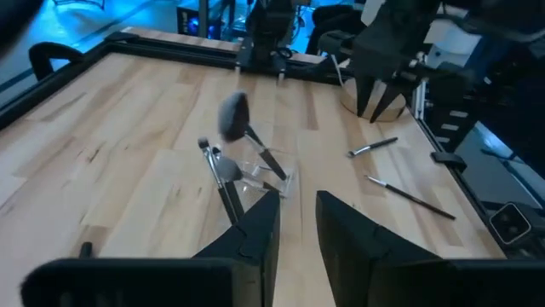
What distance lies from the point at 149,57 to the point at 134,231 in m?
0.513

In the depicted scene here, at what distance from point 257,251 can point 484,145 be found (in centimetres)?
287.2

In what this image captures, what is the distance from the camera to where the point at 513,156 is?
213.7 cm

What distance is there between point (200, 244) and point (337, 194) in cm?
21.0

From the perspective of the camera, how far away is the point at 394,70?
31.3 centimetres

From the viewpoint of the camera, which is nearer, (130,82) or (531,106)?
(130,82)

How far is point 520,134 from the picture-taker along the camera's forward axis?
2.105m

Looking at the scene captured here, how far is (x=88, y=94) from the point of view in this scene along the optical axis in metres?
0.525

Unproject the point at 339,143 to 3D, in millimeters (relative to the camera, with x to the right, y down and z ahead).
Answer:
(122, -23, 517)

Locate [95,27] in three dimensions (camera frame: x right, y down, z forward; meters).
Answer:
(-1.889, -1.358, 2.891)

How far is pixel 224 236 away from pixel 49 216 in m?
0.360

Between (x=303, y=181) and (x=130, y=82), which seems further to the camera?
(x=130, y=82)

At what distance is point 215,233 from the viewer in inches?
13.26

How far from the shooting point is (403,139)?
1.834ft

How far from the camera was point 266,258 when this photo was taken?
64 mm

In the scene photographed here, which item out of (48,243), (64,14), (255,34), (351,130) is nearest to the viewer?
(48,243)

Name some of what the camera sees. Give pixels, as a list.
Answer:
- clear tray (260,174)

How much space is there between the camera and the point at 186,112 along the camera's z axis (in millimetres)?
522
